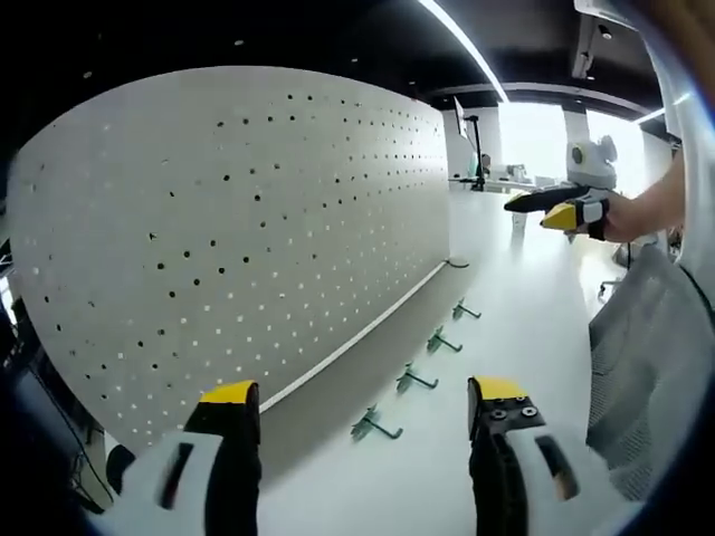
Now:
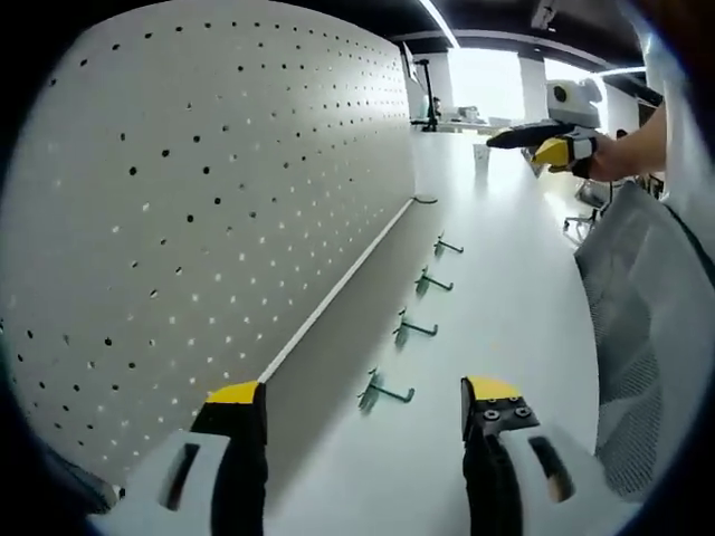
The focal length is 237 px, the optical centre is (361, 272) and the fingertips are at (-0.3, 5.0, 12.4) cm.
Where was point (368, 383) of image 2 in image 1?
[363, 416]
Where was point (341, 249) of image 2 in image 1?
[367, 303]
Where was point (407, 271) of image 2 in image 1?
[424, 328]
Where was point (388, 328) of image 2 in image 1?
[393, 376]
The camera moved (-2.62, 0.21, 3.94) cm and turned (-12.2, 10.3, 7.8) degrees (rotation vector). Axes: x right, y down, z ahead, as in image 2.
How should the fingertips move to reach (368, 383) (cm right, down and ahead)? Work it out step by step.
Same point in image 1: (363, 416)
Lens distortion: too large to triangulate
Estimated depth ≈ 20.6 cm
Right of the camera ≈ 0.7 cm
Down from the camera ≈ 10.4 cm
Offset = (right, down, depth) - fingertips = (0.7, 10.4, 20.6) - (-0.3, 5.0, 12.4) = (1.0, 5.4, 8.2) cm
Between the fingers? no
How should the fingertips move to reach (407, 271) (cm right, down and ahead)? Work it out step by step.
Same point in image 1: (424, 328)
Lens distortion: too large to triangulate
Estimated depth ≈ 32.7 cm
Right of the camera ≈ 6.5 cm
Down from the camera ≈ -0.1 cm
Offset = (right, down, depth) - fingertips = (6.5, -0.1, 32.7) - (-0.3, 5.0, 12.4) = (6.8, -5.1, 20.3) cm
Between the fingers? no
